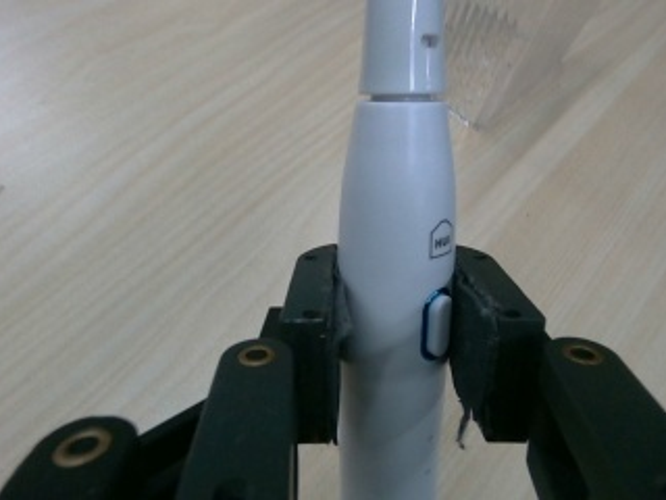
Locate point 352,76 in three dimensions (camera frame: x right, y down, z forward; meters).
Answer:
(0.013, -0.111, 0.288)

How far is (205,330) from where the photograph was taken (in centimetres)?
21.2

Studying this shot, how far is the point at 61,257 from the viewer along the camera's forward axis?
0.739 ft

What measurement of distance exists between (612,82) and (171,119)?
0.948 feet

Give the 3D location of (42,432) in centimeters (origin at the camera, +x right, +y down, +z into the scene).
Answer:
(-11.9, 7.5, 19.1)

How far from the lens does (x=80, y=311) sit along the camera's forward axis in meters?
0.214

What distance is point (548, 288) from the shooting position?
0.227 meters

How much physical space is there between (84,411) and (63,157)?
137mm

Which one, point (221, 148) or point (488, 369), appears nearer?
point (488, 369)

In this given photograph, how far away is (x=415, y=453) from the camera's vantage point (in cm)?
9.8

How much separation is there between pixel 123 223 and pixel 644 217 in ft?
0.936

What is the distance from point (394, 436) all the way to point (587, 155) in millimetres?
245

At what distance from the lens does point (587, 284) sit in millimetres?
229

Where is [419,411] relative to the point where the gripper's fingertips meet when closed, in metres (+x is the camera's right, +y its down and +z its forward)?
(0.002, 0.026, -0.021)

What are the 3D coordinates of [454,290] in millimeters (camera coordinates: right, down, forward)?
(23, 7, 83)

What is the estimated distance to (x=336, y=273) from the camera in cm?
8.6

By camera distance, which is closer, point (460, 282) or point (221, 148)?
point (460, 282)

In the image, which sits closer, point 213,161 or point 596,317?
point 596,317

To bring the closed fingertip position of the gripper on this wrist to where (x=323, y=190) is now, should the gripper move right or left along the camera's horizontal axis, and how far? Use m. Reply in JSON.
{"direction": "left", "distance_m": 0.020}

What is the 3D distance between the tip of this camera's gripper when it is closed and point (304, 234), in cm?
12.7

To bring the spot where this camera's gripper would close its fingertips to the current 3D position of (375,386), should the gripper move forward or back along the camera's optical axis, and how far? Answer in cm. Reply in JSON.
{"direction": "back", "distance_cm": 2.6}

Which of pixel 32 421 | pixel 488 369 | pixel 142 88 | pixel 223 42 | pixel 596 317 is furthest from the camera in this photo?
pixel 223 42

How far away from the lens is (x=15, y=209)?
0.774ft

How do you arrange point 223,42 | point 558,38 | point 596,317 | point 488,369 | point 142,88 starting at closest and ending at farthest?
point 488,369, point 596,317, point 558,38, point 142,88, point 223,42

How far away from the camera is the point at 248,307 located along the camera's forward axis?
217 millimetres

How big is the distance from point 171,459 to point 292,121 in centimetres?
22.9
